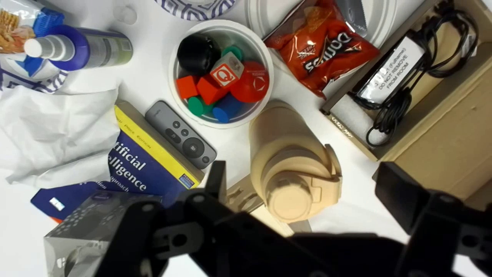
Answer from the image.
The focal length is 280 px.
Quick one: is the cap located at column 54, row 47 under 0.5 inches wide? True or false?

false

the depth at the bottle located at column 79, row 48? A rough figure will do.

about 13 inches

